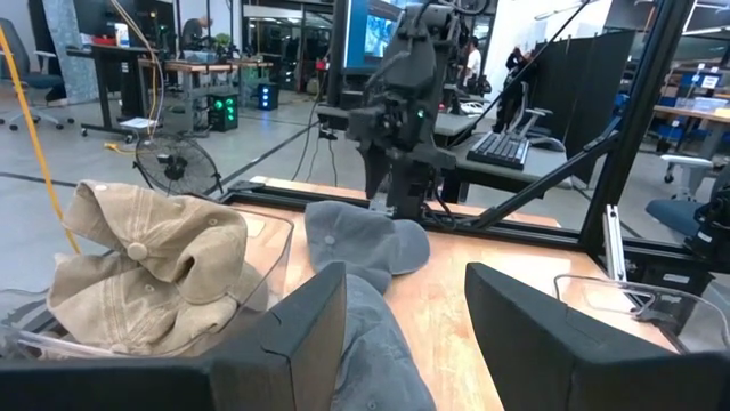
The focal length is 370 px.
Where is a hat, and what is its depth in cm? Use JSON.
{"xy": [379, 244], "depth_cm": 58.5}
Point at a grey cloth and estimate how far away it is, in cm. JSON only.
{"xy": [379, 384], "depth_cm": 31.8}
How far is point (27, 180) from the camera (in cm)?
279.4
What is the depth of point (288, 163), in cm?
386.6
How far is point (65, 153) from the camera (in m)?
3.429
